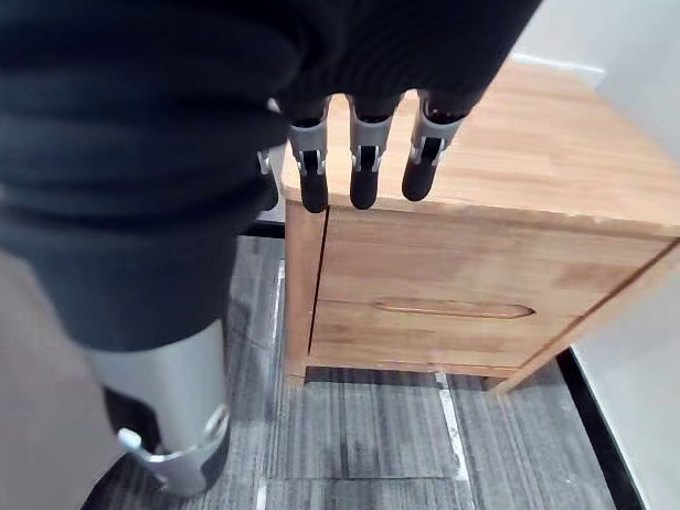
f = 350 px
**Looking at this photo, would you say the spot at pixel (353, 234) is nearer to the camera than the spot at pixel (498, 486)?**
Yes.

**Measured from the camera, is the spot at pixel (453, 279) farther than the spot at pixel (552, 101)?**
No.

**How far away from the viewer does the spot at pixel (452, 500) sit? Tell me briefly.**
Roughly 51 cm from the viewpoint.

